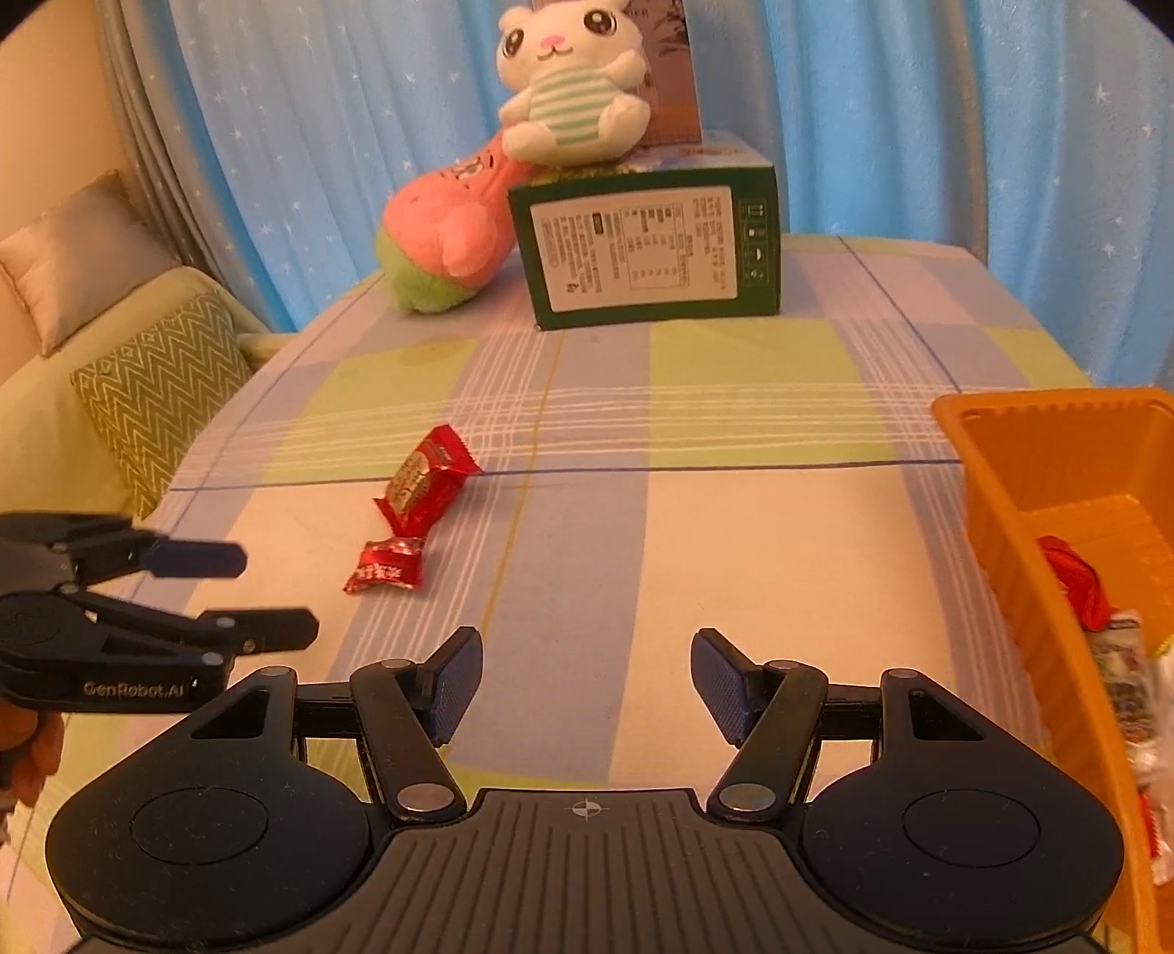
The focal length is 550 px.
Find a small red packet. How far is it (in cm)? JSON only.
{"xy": [438, 468], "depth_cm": 29.0}
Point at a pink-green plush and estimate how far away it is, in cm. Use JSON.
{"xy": [446, 230], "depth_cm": 44.3}
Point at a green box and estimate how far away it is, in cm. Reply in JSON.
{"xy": [666, 230], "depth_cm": 37.5}
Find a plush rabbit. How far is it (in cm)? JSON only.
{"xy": [572, 57], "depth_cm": 31.8}
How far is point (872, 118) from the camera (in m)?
0.505
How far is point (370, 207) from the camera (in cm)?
88.9
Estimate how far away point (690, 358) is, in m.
0.382
